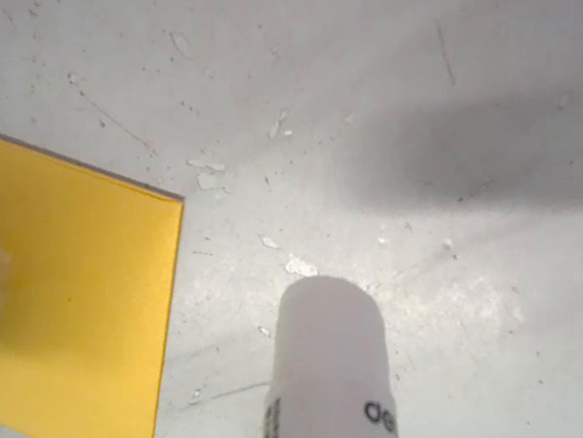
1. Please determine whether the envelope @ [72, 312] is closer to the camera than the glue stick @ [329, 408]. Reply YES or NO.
NO
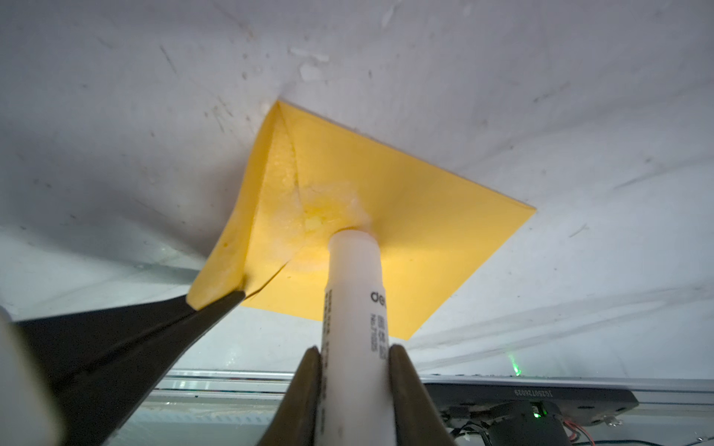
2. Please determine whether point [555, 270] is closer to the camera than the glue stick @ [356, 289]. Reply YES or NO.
NO
